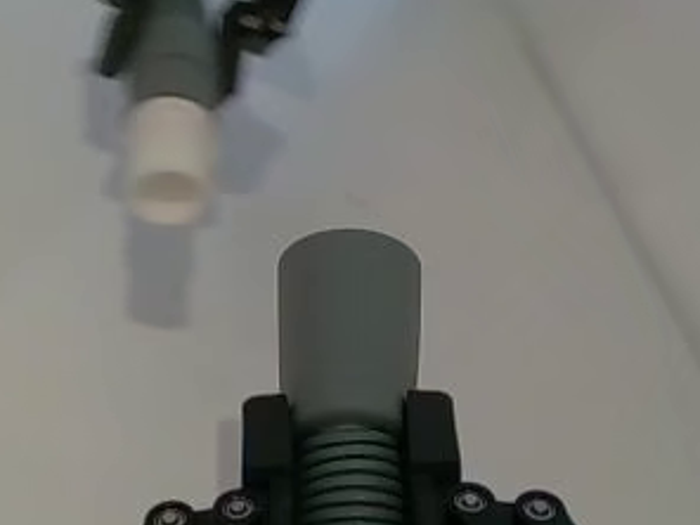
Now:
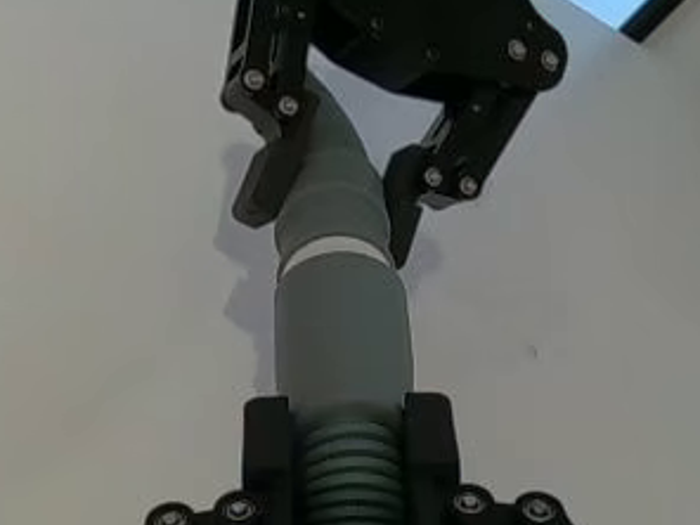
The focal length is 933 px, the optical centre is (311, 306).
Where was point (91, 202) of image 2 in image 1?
out of view
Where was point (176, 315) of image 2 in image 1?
[62, 195]
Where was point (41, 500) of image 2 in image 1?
out of view
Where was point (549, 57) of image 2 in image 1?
out of view
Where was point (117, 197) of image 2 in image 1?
out of view
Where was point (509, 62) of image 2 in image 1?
out of view
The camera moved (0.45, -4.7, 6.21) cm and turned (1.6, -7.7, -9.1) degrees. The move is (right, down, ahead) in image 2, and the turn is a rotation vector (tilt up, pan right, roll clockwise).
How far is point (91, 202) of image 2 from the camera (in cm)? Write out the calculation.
In image 1: out of view, so can't triangulate
Estimated depth ≈ 32.0 cm
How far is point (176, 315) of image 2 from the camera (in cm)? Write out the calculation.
In image 1: (62, 195)
Lens distortion: small
Corrected for the turn = (62, 195) rotated by (-1.6, 7.7, 9.1) degrees = (210, 197)
Disparity in y = 197 - 315 = -118 px
Pixels from centre = 197 - 306 = -109 px
Depth = (focal length · move down - pixels from centre · move ahead) / disparity = (933 · (-4.7) - (-109) · 6.21) / (-118) = (-4385.1 - (-676.89)) / (-118) = -3708.21 / (-118) = 31.4 cm
